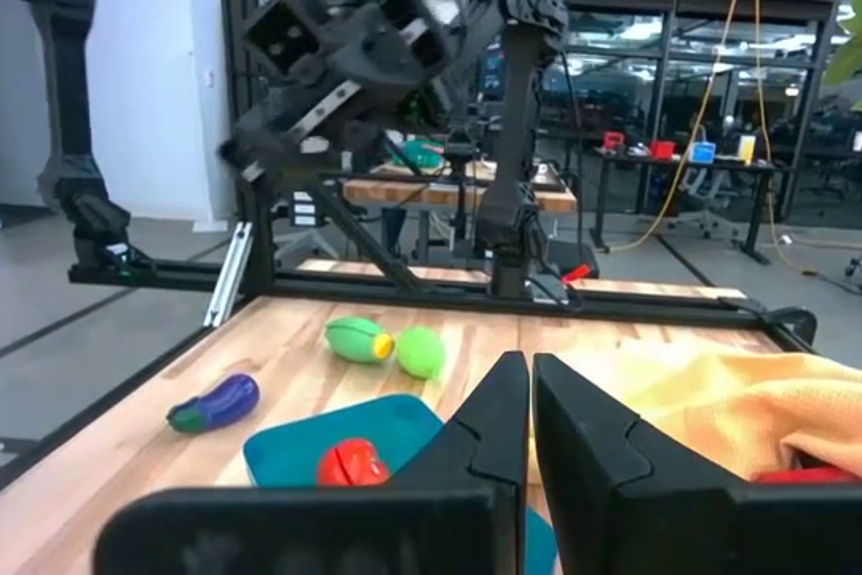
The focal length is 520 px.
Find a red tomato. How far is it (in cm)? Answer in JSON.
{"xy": [351, 465], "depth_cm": 33.3}
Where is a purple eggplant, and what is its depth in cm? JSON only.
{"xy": [227, 404], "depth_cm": 44.8}
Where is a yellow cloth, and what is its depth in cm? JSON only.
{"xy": [747, 406], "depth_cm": 32.8}
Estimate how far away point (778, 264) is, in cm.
425.7
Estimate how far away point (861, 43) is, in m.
0.290
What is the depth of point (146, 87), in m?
3.553
